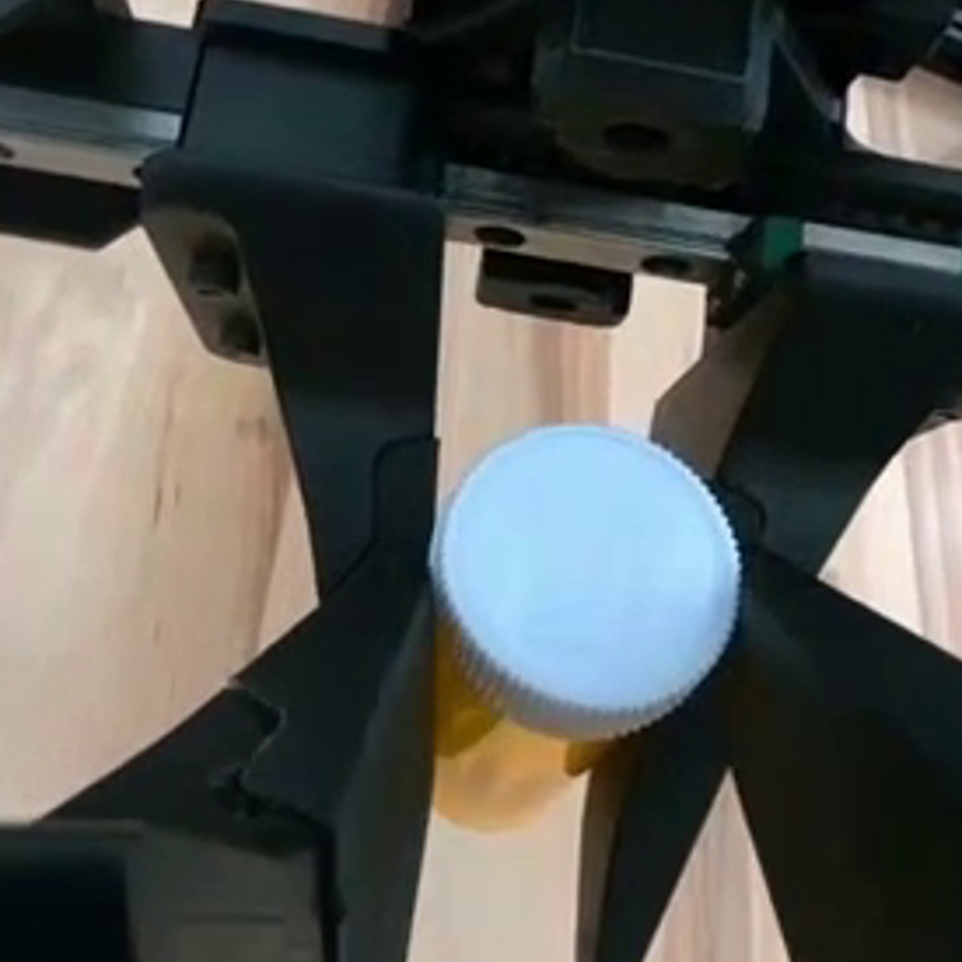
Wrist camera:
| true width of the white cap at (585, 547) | 1.0 inches |
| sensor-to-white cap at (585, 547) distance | 3.6 inches |
